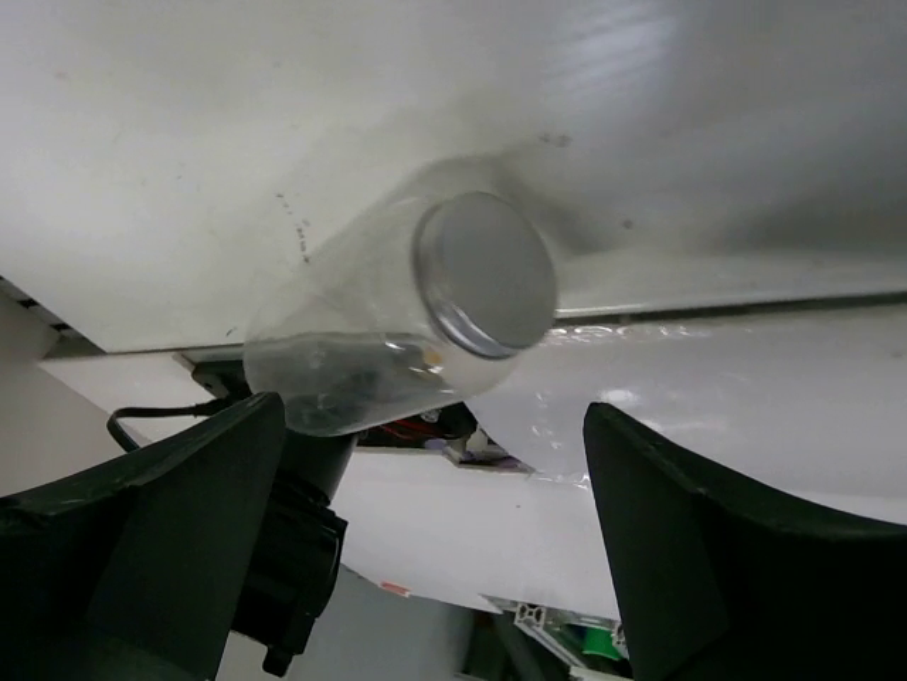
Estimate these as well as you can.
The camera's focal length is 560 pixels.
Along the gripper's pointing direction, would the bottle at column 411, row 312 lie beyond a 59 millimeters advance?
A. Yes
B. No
B
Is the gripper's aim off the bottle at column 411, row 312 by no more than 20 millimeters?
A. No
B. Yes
B
